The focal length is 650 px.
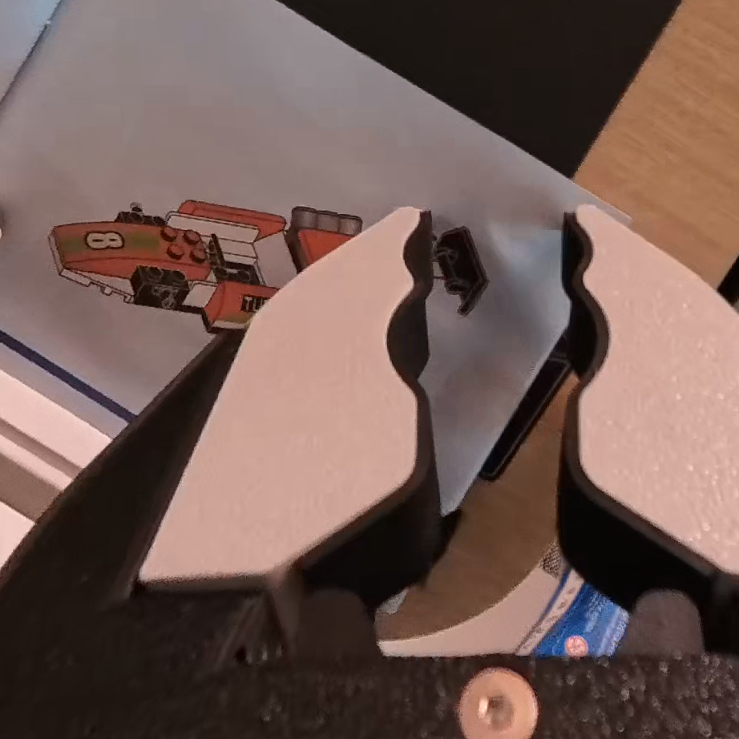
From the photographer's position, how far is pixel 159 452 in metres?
0.084

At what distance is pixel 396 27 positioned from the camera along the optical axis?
0.428ft

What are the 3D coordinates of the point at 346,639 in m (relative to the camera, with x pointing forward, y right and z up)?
(0.064, -0.001, -0.023)

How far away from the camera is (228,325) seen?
0.499ft

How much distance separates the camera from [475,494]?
0.153 metres

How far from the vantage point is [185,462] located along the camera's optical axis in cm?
8.2

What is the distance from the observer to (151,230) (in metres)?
0.151

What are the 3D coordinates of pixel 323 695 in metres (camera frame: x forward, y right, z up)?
(0.057, -0.002, -0.024)

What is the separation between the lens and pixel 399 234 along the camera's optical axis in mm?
114

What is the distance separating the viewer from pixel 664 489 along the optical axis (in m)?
0.069

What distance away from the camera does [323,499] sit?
7.6cm

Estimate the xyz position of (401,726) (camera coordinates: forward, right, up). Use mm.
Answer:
(54, 3, -26)
